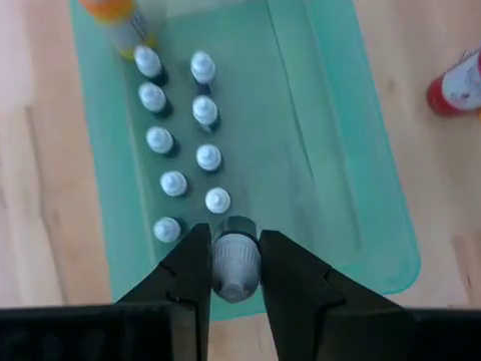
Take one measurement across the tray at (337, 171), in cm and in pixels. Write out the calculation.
Actual span ~ 24.5 cm
Edges: (92, 149), (388, 145)
Span in pixels = sqrt((388 - 92)**2 + (149 - 145)**2) = 296 px
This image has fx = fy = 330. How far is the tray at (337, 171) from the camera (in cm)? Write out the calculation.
Depth = focal length * actual span / span in pixels = 330 * 24.5 / 296 = 27.3 cm
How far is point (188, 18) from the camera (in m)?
0.284
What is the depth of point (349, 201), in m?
0.255
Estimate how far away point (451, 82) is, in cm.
22.5
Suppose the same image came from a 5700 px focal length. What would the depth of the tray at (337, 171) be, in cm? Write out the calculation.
Depth = focal length * actual span / span in pixels = 5700 * 24.5 / 296 = 471.8 cm
